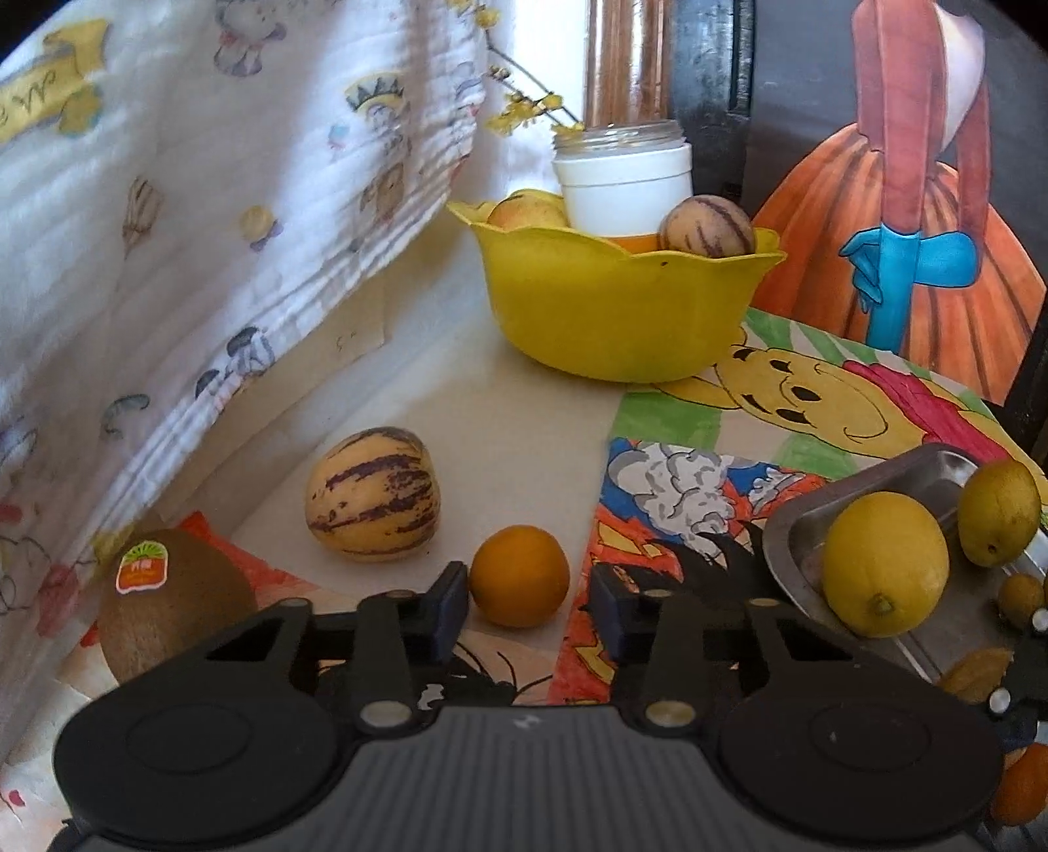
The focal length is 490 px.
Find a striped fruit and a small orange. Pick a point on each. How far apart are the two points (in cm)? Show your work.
Striped fruit: pixel (373, 495), depth ≈ 15.2 cm
Small orange: pixel (518, 572), depth ≈ 14.6 cm
Difference in the image plane ≈ 5.3 cm
Depth difference = 15.2 - 14.6 = 0.6 cm
Total distance = √(difference in the image plane² + depth difference²) = √(5.3² + 0.6²) = 5.3 cm
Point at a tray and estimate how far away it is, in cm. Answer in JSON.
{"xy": [933, 471], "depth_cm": 21.8}
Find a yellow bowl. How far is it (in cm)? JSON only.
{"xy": [591, 309], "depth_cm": 24.4}
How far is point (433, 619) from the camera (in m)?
0.100
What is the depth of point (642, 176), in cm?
22.1
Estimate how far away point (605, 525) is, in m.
0.197
